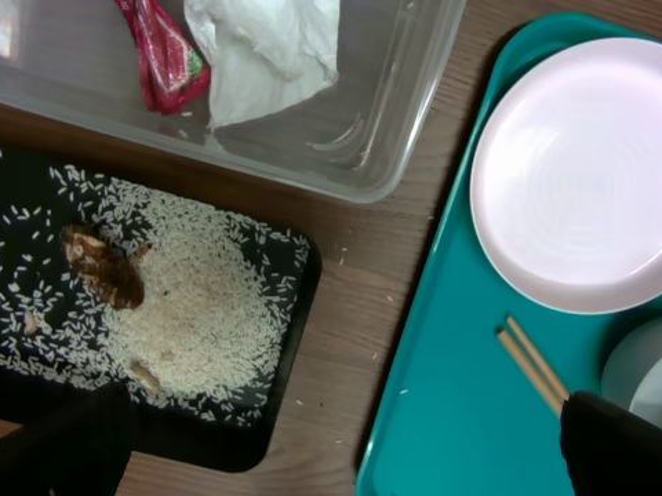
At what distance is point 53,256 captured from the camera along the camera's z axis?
0.331 meters

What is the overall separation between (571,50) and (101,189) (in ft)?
1.089

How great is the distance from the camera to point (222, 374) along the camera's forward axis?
1.141ft

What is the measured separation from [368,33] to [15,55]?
0.770ft

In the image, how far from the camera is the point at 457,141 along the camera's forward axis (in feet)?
1.028

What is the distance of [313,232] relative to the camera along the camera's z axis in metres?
0.328

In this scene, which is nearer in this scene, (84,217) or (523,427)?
(84,217)

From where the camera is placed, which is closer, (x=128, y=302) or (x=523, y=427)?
(x=128, y=302)

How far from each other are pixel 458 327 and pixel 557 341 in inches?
3.16

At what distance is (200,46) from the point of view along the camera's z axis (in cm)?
27.0

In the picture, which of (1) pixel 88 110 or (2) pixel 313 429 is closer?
(1) pixel 88 110

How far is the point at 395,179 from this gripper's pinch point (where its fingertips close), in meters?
0.144

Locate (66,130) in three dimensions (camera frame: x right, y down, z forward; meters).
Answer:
(-0.182, -0.081, 0.315)

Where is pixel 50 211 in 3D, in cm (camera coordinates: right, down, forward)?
(-19.9, -2.6, 32.4)

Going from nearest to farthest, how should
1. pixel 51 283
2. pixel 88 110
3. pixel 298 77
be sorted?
pixel 298 77, pixel 88 110, pixel 51 283

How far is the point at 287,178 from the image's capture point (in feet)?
0.906

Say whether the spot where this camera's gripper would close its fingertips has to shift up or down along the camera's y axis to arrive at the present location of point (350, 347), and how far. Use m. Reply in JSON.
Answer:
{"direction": "down", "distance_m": 0.044}

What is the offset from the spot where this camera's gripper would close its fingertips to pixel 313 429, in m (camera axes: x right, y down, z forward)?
(-0.017, 0.113, 0.267)

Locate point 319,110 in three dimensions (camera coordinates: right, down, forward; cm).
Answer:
(-0.8, -9.4, 30.7)

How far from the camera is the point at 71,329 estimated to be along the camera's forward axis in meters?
0.343

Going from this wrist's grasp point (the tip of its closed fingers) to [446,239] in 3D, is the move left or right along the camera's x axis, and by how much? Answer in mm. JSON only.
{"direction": "right", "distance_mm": 81}

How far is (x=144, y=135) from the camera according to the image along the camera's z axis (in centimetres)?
28.1

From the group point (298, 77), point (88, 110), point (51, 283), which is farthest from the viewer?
point (51, 283)

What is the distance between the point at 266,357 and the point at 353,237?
0.373 ft

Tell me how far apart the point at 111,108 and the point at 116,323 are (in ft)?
0.507

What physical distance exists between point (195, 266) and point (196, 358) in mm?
73

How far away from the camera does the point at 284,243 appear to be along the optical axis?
32.6 centimetres
